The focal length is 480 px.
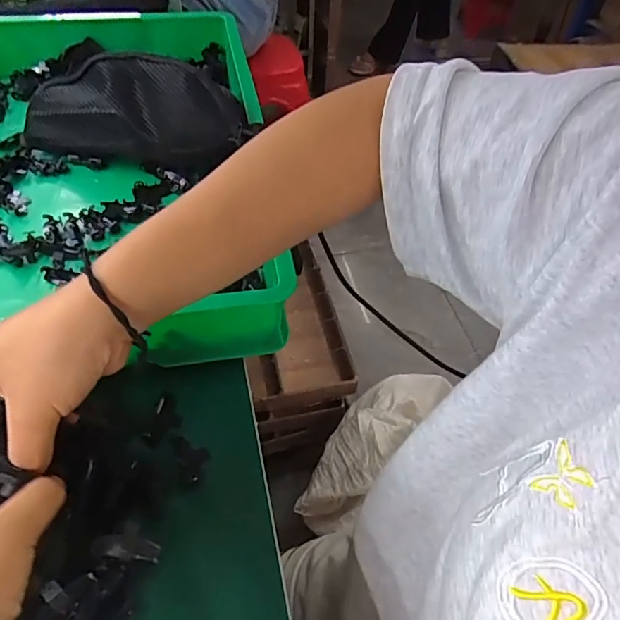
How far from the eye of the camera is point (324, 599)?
0.446m

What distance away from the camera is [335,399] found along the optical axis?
0.979 meters

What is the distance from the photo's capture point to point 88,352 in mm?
241

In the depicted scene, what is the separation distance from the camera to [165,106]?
0.493m

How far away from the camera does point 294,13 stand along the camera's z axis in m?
2.001

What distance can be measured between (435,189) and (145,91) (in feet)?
1.218

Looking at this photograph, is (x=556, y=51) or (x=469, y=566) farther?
(x=556, y=51)

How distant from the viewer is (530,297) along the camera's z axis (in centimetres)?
25.9

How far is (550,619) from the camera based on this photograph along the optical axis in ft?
0.659

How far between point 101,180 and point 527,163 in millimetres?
469

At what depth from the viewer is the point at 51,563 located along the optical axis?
0.928 feet

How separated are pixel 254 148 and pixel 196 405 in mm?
203

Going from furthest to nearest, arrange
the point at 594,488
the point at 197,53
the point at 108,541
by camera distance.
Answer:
the point at 197,53
the point at 108,541
the point at 594,488

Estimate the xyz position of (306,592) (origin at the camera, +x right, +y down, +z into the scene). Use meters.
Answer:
(-0.004, 0.270, 0.461)

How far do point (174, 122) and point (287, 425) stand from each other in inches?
26.05

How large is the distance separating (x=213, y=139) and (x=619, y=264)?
0.380 meters

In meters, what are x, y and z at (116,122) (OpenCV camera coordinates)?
(-0.203, -0.197, 0.506)

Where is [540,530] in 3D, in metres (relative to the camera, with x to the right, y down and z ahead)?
(0.099, 0.094, 0.206)

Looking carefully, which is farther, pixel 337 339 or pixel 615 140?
pixel 337 339

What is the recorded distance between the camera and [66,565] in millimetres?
286

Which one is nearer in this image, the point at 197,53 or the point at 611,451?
the point at 611,451

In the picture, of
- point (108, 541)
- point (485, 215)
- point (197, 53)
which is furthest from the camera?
point (197, 53)

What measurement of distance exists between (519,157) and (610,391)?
0.120 m
